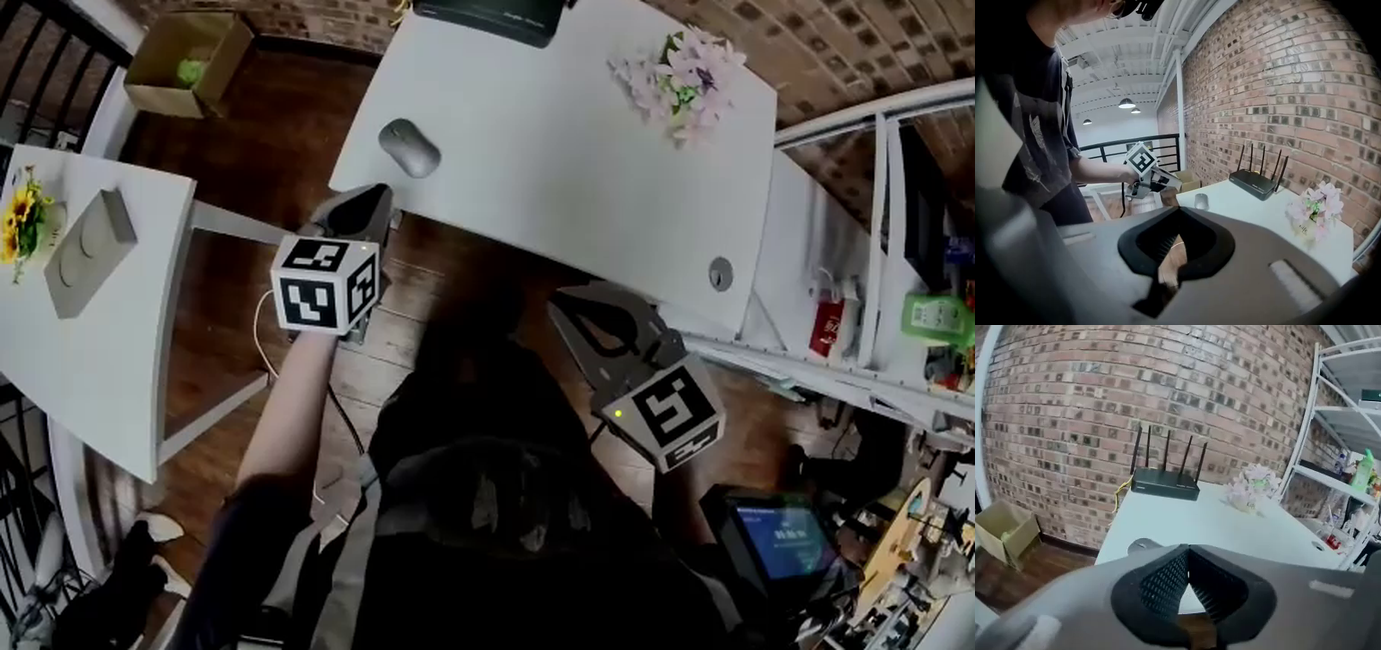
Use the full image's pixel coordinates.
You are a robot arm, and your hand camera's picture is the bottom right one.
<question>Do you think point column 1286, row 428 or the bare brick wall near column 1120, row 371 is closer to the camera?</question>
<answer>The bare brick wall near column 1120, row 371, it seems.</answer>
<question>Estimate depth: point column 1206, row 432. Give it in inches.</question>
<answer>25.4 in.</answer>
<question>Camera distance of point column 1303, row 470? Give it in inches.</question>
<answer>Maybe 25.1 in.</answer>
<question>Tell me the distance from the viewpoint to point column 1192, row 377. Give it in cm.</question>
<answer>Maybe 52.6 cm.</answer>
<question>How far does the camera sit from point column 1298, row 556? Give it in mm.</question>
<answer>Roughly 306 mm from the viewpoint.</answer>
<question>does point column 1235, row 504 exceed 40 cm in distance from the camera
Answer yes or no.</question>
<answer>Yes.</answer>
